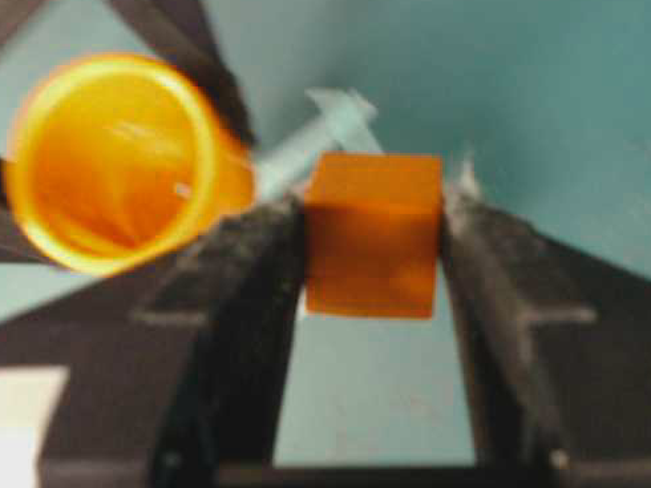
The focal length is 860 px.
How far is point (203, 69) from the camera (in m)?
0.193
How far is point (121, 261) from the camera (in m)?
0.180
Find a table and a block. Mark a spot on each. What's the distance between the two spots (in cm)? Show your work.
Table: pixel (602, 12), depth ≈ 29.2 cm
Block: pixel (372, 234), depth ≈ 14.4 cm
Difference in the image plane ≈ 10.1 cm
Depth difference = 29.2 - 14.4 = 14.8 cm
Total distance = √(difference in the image plane² + depth difference²) = √(10.1² + 14.8²) = 17.9 cm
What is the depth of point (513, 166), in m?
0.293
